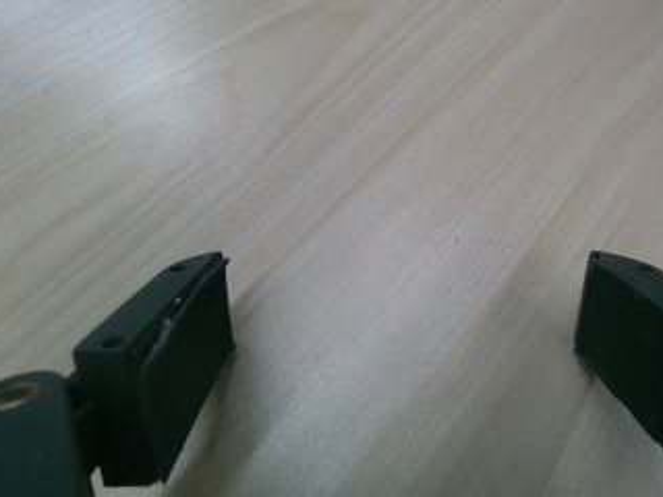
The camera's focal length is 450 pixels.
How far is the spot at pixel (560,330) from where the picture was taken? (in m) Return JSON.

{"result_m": 0.112}

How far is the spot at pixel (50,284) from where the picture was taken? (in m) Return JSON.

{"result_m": 0.124}

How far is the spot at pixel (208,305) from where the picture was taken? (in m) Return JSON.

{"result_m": 0.084}

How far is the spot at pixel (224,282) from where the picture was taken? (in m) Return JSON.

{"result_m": 0.092}

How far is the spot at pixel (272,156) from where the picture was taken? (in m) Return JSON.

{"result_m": 0.141}

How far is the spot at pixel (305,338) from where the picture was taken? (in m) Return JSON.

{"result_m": 0.114}

